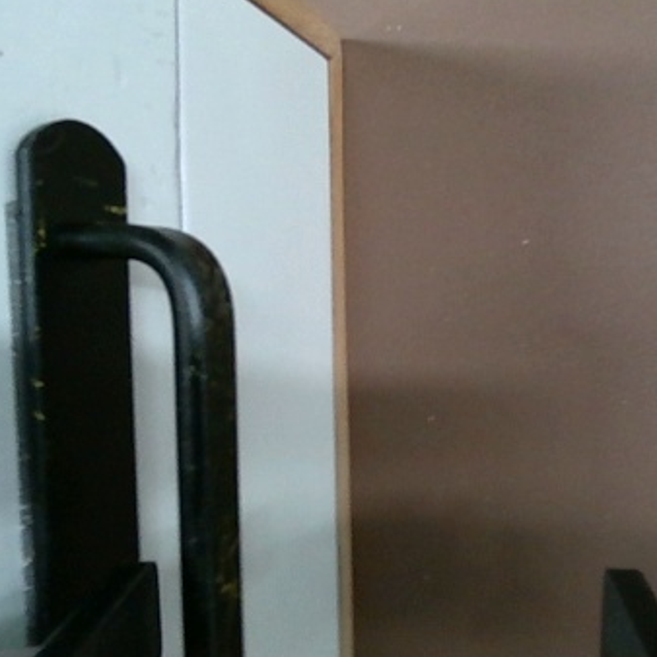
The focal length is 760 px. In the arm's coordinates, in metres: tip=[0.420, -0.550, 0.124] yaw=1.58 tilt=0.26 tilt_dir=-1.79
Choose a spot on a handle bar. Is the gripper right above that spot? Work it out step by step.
Handle bar: at (205, 438)
Going straight down, the gripper lands at: (492, 474)
Error right in the picture ≈ -0.024 m
Error up in the picture ≈ 0.043 m
Picture right, in the arm's axes = (cos(yaw), sin(yaw)) = (cos(1.58), sin(1.58)) = (-0.009, 1.000)
Picture up, in the arm's axes = (-sin(yaw), cos(yaw)) = (-1.000, -0.009)
Move = error right · picture right + error up · picture up = -0.024 · (-0.009, 1.000) + 0.043 · (-1.000, -0.009) = (-0.043, -0.024) m
Goal = tip + move = (0.420, -0.550) + (-0.043, -0.024) = (0.377, -0.574) m
Distance to move = √((-0.043)² + (-0.024)²) = 0.049 m
Lined up (within 0.02 m)? 0.049 ≥ 0.02, so no
